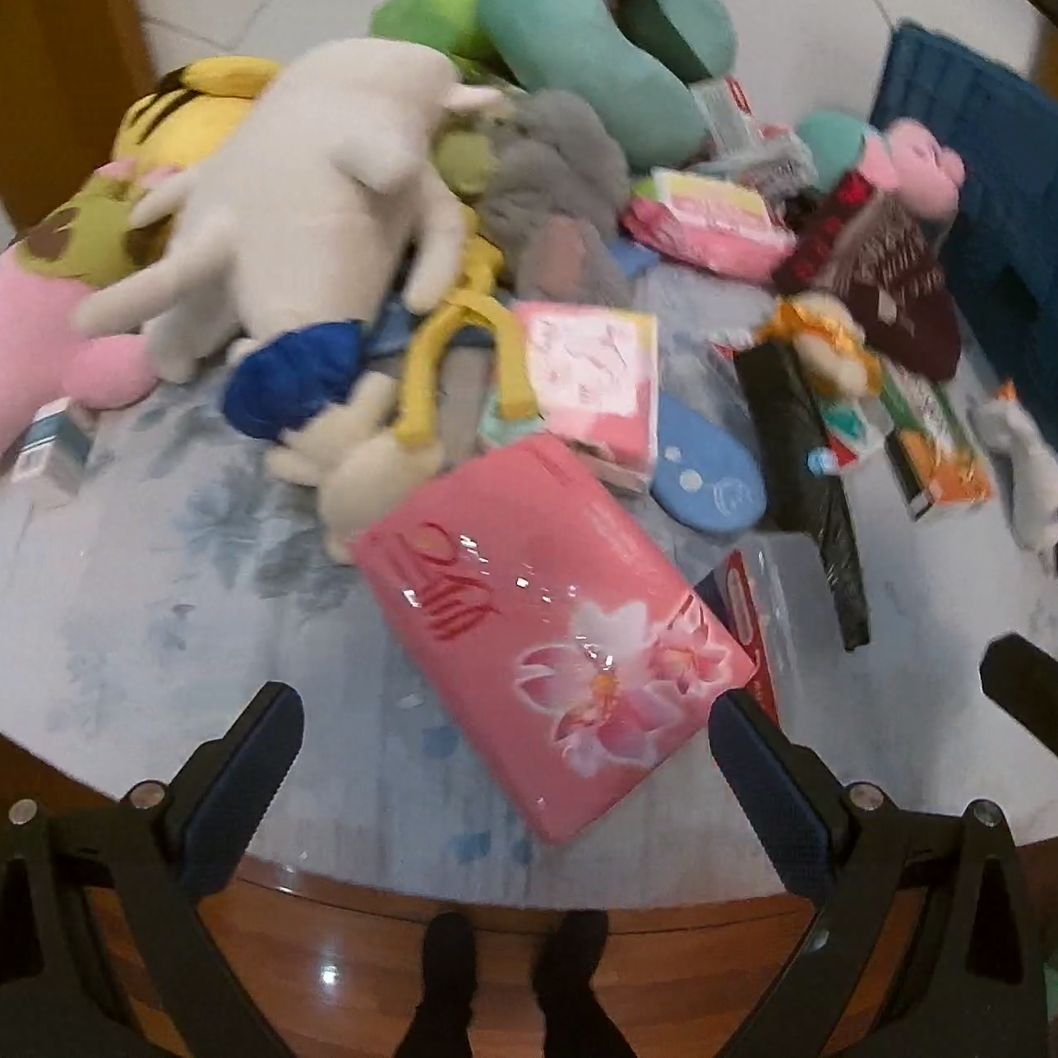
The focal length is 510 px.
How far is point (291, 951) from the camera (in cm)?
67.7
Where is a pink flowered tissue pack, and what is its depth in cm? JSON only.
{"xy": [543, 631], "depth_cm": 14.1}
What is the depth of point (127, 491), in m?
0.231
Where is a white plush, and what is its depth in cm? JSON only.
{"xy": [330, 204], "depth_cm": 18.0}
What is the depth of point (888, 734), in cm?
17.8
